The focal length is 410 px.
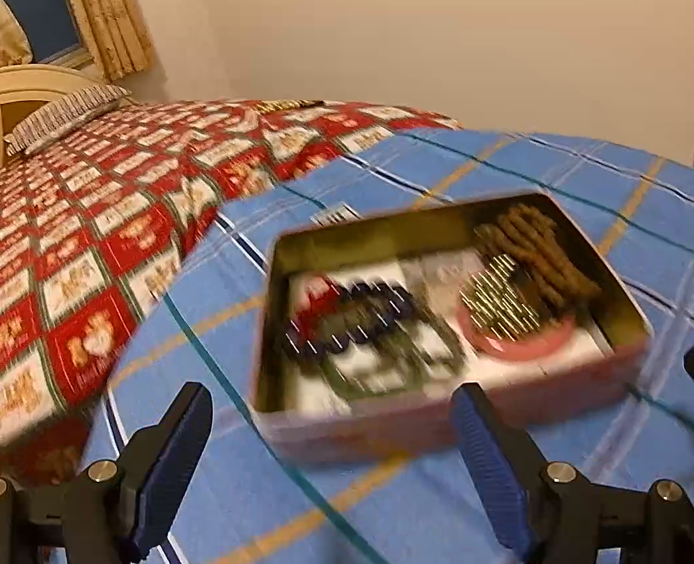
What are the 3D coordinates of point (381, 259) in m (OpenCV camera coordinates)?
(0.025, -0.017, 0.297)

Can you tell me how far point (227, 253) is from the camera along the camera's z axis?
0.323 m

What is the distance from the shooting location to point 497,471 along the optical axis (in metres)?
0.078

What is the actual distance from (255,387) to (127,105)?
1846 mm

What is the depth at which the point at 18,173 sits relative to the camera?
111.4cm

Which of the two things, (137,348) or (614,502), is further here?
(137,348)

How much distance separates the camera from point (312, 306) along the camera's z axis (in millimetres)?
235

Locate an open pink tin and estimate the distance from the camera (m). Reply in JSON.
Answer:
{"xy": [430, 424], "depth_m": 0.170}

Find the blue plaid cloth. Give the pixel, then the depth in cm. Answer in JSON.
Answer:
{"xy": [391, 554], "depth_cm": 14.9}

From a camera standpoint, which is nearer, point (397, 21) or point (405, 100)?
point (397, 21)

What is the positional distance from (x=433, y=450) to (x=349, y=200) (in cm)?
23.8

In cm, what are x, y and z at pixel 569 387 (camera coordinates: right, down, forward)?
(10.2, 4.8, 16.2)

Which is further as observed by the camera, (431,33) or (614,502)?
(431,33)

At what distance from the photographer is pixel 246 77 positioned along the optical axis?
6.712ft

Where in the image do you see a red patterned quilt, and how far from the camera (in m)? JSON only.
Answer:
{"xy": [26, 288], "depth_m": 0.372}

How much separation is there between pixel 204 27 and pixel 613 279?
249.9 cm

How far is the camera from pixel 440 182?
362mm

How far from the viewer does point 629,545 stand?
5.7 cm

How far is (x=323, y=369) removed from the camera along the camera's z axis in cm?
21.9

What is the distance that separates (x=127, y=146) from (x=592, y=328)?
943 millimetres
